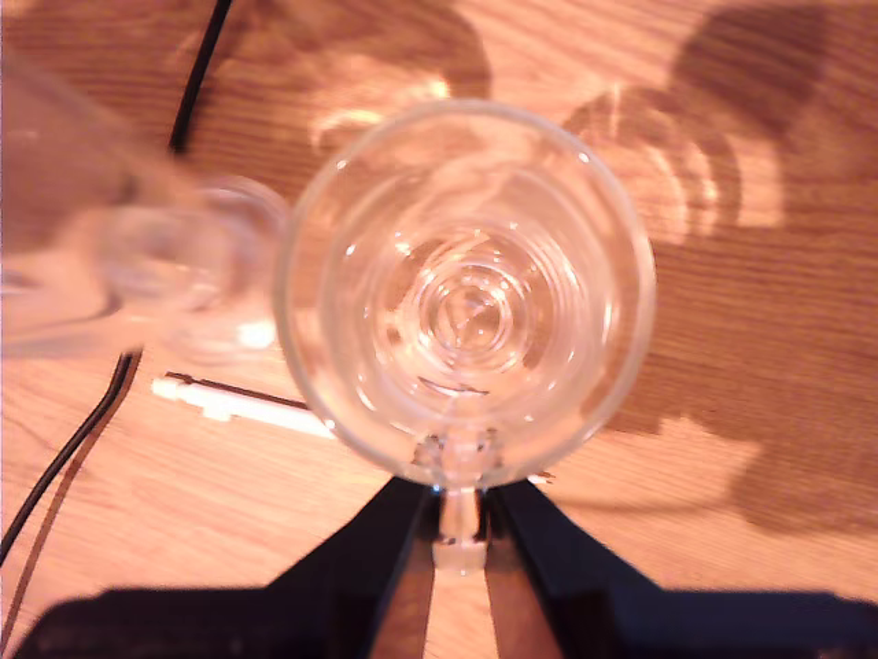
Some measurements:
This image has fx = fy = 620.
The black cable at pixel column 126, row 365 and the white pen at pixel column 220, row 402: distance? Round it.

0.04 meters

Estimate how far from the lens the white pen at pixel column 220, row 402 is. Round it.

0.24 meters

